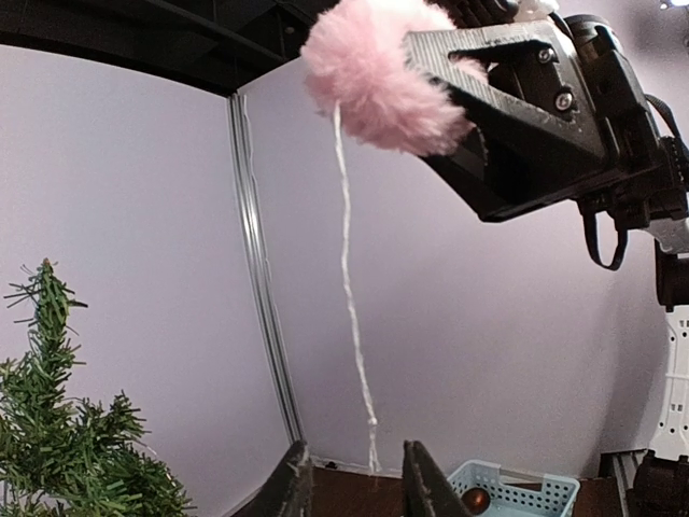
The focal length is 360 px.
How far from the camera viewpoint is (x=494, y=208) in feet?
0.509

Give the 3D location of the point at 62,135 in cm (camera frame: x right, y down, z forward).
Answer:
(-50.5, -23.3, 46.0)

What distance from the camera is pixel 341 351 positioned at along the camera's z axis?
0.774 m

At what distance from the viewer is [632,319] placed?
0.493m

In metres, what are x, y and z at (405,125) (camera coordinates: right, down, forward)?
(0.014, -0.039, 0.093)

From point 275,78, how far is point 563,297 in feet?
2.589

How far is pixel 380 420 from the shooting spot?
74.7 cm

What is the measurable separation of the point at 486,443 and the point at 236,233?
2.349ft

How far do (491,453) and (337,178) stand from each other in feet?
2.127

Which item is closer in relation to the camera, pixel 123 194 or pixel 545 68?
pixel 545 68

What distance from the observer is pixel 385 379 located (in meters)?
0.730

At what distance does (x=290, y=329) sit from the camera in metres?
0.840

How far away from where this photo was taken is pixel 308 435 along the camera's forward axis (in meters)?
0.852

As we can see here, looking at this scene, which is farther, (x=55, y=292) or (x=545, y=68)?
(x=55, y=292)

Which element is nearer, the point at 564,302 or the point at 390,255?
the point at 564,302

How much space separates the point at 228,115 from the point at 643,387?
3.598ft

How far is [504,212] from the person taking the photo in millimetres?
155

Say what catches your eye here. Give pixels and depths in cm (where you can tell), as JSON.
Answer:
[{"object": "string", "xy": [347, 288]}, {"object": "pompom", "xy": [377, 70], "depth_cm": 8.5}]
